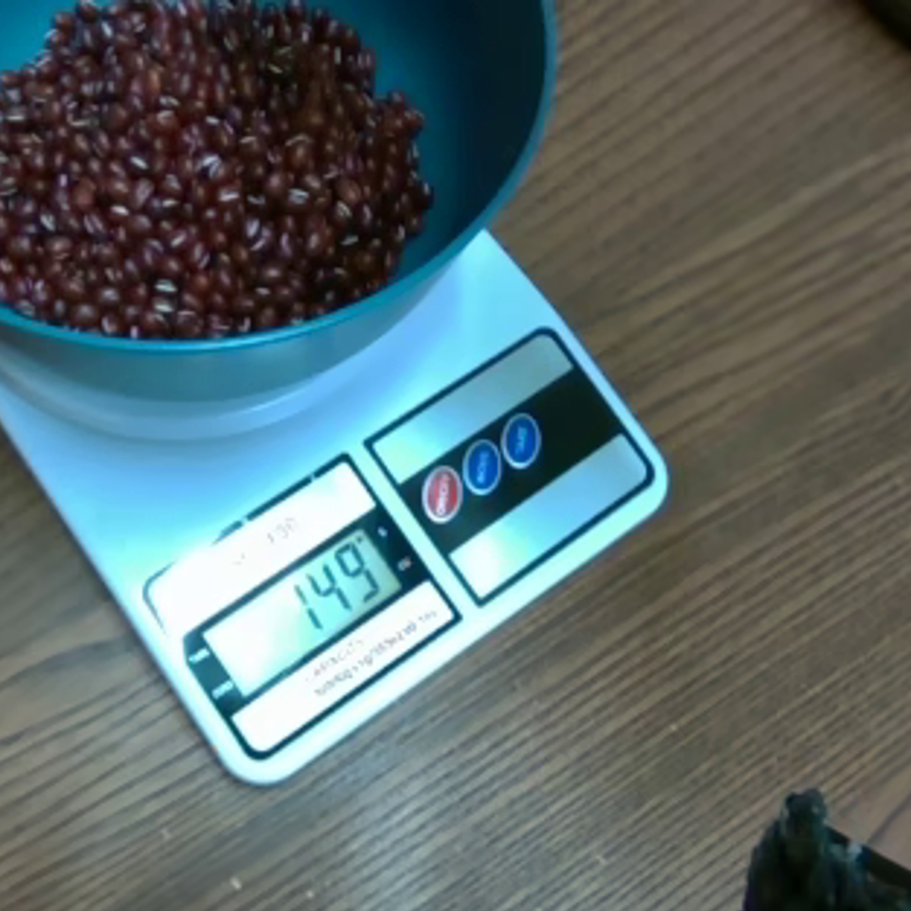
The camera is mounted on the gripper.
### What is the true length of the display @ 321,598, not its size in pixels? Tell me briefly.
It's about 5.1 cm long.

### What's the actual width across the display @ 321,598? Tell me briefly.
Approximately 2.1 cm.

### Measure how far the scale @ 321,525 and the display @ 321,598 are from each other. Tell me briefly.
Somewhere around 2.0 cm.

